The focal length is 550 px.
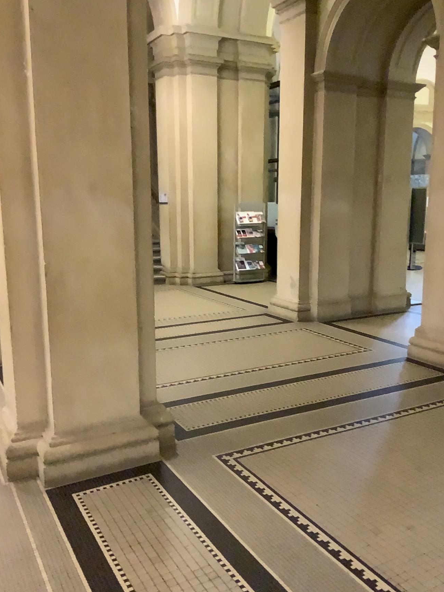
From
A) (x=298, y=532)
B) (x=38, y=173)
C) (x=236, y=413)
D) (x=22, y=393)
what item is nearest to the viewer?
(x=298, y=532)

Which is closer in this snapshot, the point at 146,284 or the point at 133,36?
the point at 133,36

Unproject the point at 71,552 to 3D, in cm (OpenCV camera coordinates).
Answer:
(-70, 120, 256)

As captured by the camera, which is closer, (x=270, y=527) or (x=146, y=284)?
(x=270, y=527)

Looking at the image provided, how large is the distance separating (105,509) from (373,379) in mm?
2822

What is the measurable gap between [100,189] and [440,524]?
257 cm

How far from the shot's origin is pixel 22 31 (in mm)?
2976

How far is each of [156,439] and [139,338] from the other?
665 millimetres

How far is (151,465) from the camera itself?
11.2 feet

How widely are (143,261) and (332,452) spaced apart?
1.73 meters

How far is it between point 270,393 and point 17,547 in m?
2.50

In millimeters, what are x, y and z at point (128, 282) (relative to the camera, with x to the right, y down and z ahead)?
(-575, -86, 3364)

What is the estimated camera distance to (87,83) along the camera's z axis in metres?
3.04

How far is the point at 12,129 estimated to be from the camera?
10.2ft

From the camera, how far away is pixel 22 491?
3.14m

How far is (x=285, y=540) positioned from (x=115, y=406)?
4.45 ft

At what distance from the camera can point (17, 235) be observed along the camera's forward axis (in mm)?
3253

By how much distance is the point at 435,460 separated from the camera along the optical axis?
344 centimetres

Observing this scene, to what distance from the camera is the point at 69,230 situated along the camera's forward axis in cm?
312

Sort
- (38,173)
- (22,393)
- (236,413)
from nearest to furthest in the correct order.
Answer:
1. (38,173)
2. (22,393)
3. (236,413)

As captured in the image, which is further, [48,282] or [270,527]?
[48,282]

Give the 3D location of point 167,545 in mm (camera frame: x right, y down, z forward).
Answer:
(-261, 1187, 2614)

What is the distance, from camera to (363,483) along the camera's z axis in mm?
3167
